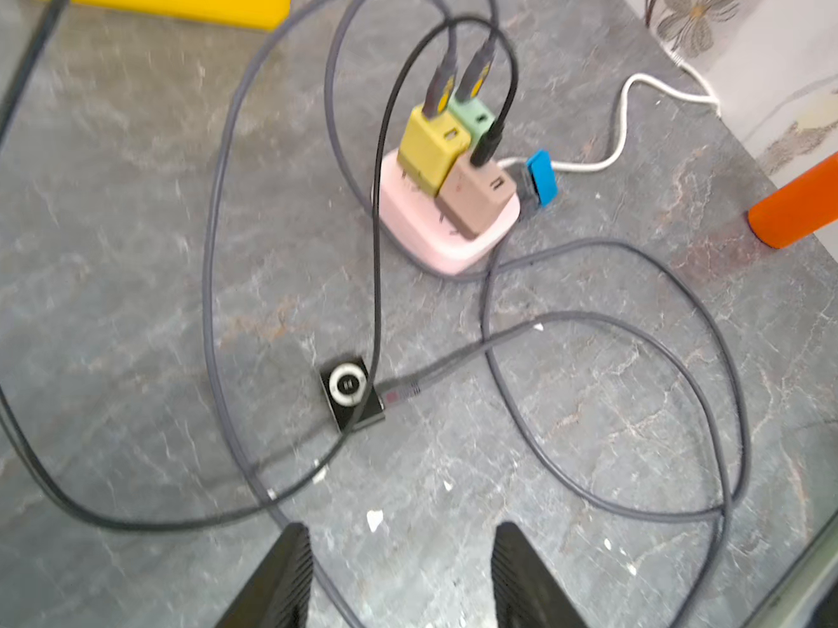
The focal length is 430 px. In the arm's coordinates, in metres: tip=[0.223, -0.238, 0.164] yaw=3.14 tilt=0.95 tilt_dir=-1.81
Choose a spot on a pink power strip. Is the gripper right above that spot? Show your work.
Pink power strip: pixel (444, 245)
Spot straight below the gripper: (306, 530)
Error right in the picture ≈ 0.078 m
Error up in the picture ≈ 0.166 m
Picture right, in the arm's axes = (cos(yaw), sin(yaw)) = (cos(3.14), sin(3.14)) = (-1.000, 0.002)
Picture up, in the arm's axes = (-sin(yaw), cos(yaw)) = (-0.002, -1.000)
Move = error right · picture right + error up · picture up = 0.078 · (-1.000, 0.002) + 0.166 · (-0.002, -1.000) = (-0.078, -0.166) m
Target = tip + move = (0.223, -0.238) + (-0.078, -0.166) = (0.145, -0.404) m
Distance to move = √((-0.078)² + (-0.166)²) = 0.183 m
Lined up (within 0.02 m)? 0.183 ≥ 0.02, so no
